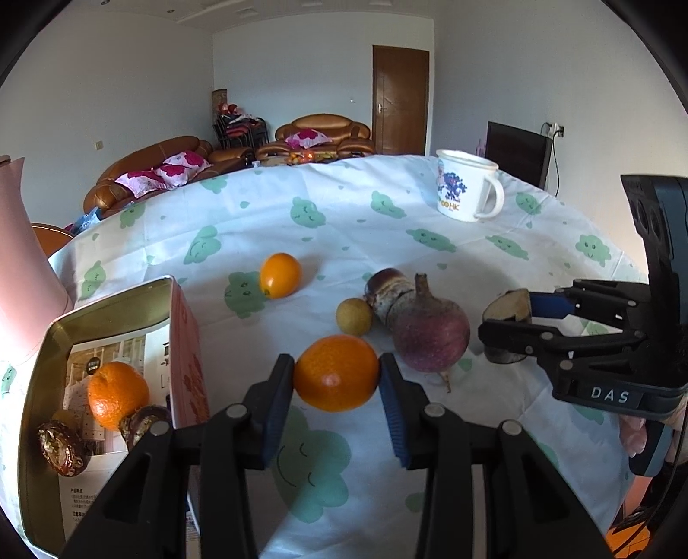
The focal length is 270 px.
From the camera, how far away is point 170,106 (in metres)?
2.373

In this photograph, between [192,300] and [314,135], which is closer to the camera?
[192,300]

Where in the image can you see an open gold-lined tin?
(41, 388)

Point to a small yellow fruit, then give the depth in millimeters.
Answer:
(354, 316), 180 millimeters

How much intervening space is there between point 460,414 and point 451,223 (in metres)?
0.290

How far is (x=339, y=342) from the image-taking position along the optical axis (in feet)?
0.367

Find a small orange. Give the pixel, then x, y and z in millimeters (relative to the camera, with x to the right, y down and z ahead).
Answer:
[280, 275], at (-51, -3, 210)

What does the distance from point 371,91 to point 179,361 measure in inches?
172.15

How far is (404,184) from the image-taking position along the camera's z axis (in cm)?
41.3

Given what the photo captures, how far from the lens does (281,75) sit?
314.4 cm

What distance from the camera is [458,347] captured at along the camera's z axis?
0.140 meters

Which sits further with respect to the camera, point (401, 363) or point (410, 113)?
point (410, 113)

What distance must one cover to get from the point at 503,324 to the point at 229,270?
24.8 centimetres

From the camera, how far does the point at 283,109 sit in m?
3.484

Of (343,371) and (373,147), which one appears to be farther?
(373,147)

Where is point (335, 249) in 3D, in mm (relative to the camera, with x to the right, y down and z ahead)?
(-9, -33, 287)

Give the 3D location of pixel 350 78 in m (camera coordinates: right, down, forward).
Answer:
(0.118, -3.085, 3.191)

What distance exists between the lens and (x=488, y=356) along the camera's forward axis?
0.506 feet

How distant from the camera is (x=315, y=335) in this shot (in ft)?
0.616

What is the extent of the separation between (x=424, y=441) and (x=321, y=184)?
365mm
